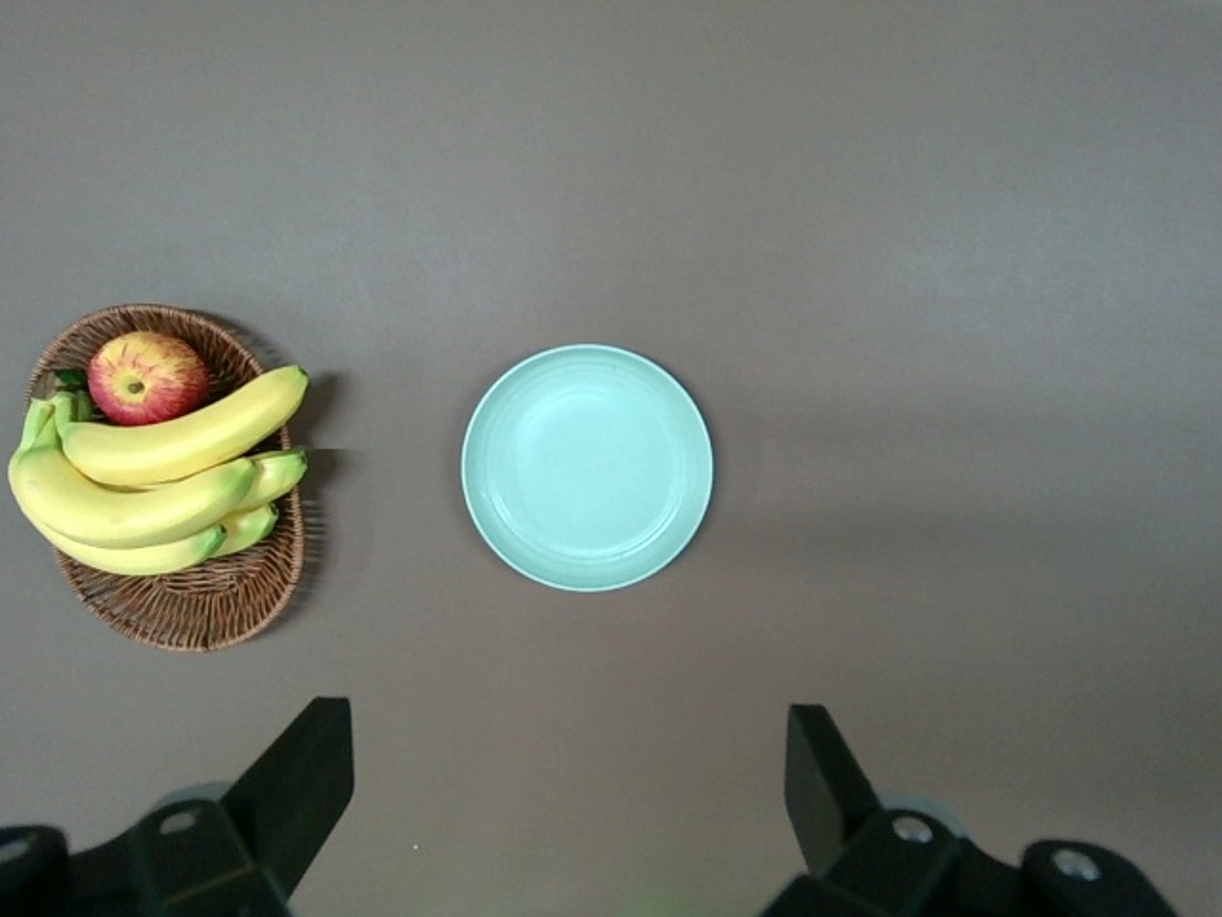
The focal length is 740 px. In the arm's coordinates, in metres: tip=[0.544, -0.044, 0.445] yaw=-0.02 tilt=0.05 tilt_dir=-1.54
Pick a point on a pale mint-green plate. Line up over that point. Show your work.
Pale mint-green plate: pixel (587, 449)
Spot straight below the gripper: (603, 467)
Error right in the image ≈ -0.013 m
Error up in the image ≈ 0.015 m
Image right, in the arm's axes = (cos(yaw), sin(yaw)) = (cos(-0.02), sin(-0.02)) = (1.000, -0.020)
Image up, in the arm's axes = (-sin(yaw), cos(yaw)) = (0.020, 1.000)
Move = error right × image right + error up × image up = -0.013 × (1.000, -0.020) + 0.015 × (0.020, 1.000) = (-0.013, 0.015) m
New position = tip + move = (0.544, -0.044) + (-0.013, 0.015) = (0.531, -0.029) m
Length of the move = √((-0.013)² + 0.015²) = 0.01985 m
Lined up before the move (within 0.02 m)? 0.01985 < 0.02, so yes
